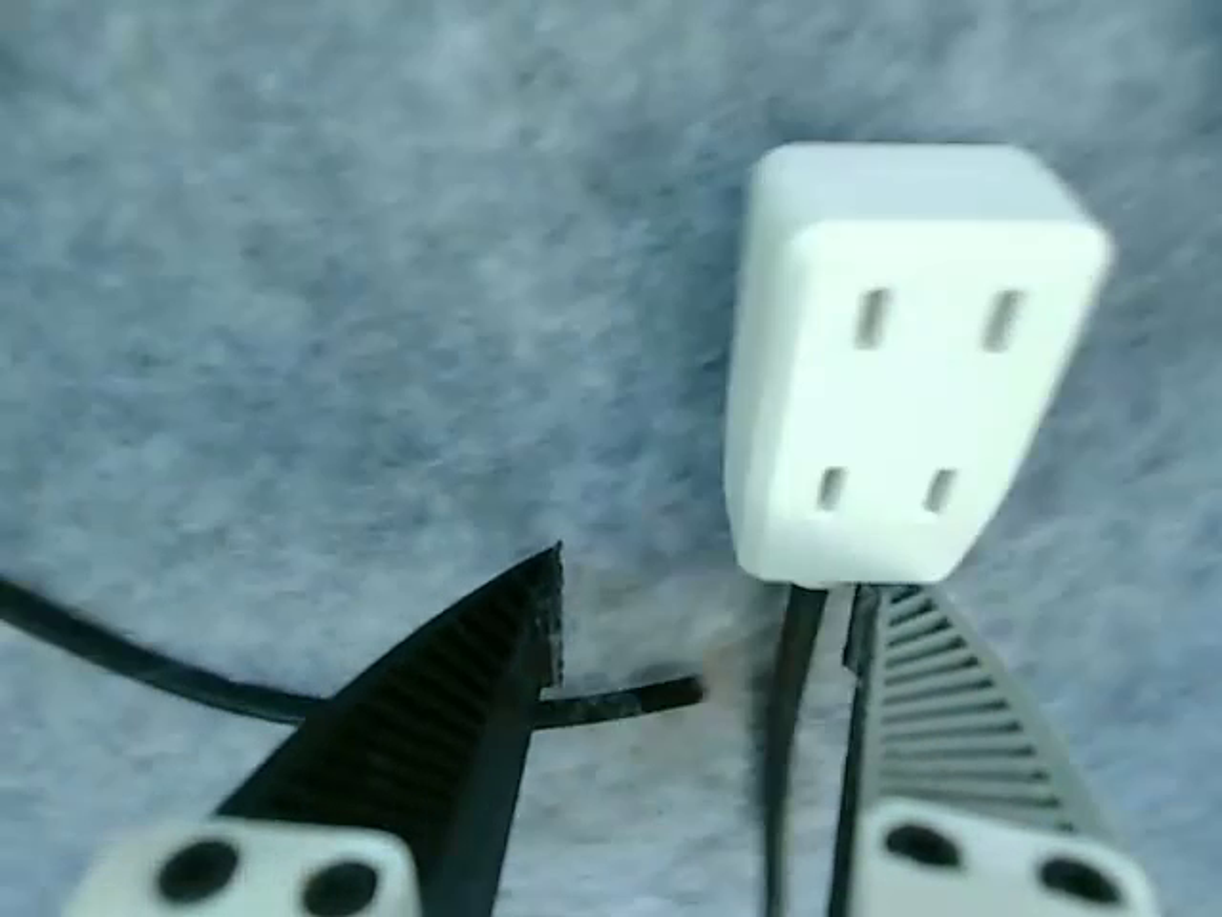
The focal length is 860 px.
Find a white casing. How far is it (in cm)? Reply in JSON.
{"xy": [923, 381], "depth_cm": 8.6}
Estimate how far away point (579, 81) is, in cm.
8.5
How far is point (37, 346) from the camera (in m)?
0.103
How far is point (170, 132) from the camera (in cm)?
8.8
